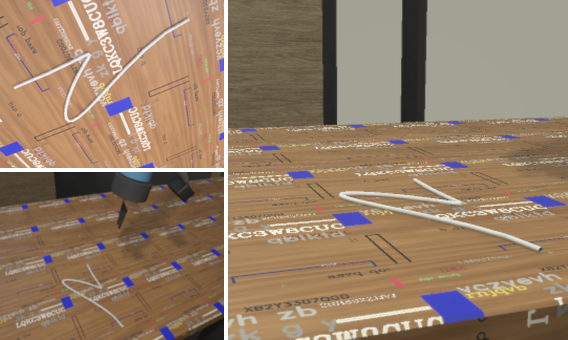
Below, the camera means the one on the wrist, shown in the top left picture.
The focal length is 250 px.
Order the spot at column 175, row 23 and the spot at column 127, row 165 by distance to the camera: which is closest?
spot at column 175, row 23
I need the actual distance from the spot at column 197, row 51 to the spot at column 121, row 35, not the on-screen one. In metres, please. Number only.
0.097
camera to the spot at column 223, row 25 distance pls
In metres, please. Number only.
0.274
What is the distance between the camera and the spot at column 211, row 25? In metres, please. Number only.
0.271
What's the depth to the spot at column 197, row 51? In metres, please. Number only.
0.288
